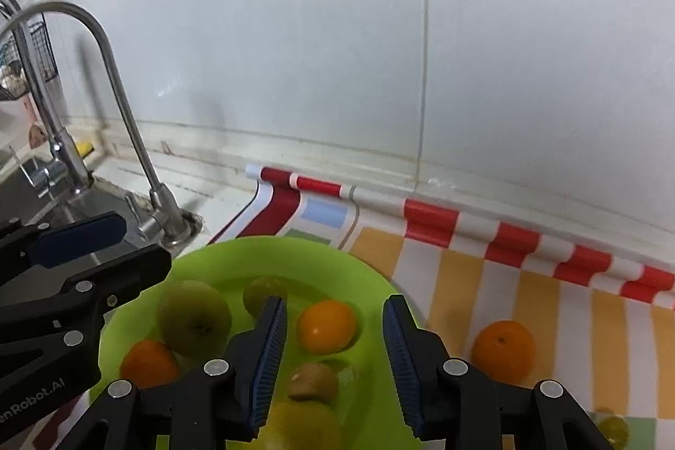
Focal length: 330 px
If a box is put right beside the green pear at x=192, y=317 on its left-hand side in the picture, is it horizontally closer to the yellow fruit at x=295, y=445 than the green pear at x=192, y=317 is?
no
Imagine walking toward the camera from a point far beyond both objects along its line of sight. Which would you reach second, the green pear at x=192, y=317 or the yellow fruit at x=295, y=445?
the yellow fruit
In a horizontally flipped copy of this photo, is the yellow fruit at x=295, y=445 to the left or right of the green pear at x=192, y=317?
left
